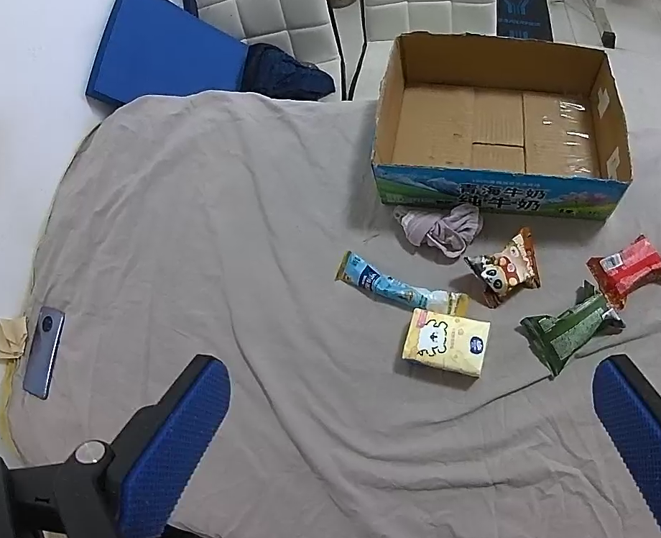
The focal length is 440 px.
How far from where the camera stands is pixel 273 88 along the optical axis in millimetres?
1052

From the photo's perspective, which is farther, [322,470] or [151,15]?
[151,15]

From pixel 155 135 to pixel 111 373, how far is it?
406mm

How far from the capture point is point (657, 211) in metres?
0.496

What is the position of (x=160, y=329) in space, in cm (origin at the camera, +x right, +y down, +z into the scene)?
(-23.9, 8.7, 58.1)

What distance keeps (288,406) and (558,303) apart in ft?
1.141

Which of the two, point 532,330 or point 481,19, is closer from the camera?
point 532,330

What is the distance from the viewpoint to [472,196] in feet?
1.711

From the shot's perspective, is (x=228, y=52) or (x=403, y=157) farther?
(x=228, y=52)

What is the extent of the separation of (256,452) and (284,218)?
31.4 centimetres

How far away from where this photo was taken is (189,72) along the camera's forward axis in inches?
36.51

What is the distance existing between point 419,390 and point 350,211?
10.06 inches

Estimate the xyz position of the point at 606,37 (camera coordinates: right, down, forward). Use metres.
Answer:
(1.205, -1.032, 1.479)

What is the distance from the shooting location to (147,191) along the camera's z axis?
675 millimetres

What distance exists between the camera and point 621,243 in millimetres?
491

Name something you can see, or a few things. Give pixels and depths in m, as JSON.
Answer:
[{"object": "grey-clothed table", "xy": [192, 242], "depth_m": 0.625}, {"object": "red packet", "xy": [629, 270], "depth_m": 0.468}, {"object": "yellow tissue pack", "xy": [445, 342], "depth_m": 0.478}, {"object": "blue mat", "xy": [156, 55], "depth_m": 0.845}, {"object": "green packet", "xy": [567, 334], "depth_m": 0.460}, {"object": "phone", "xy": [43, 351], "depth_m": 0.603}]

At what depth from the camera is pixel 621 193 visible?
439 mm

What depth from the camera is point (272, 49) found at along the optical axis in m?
1.082
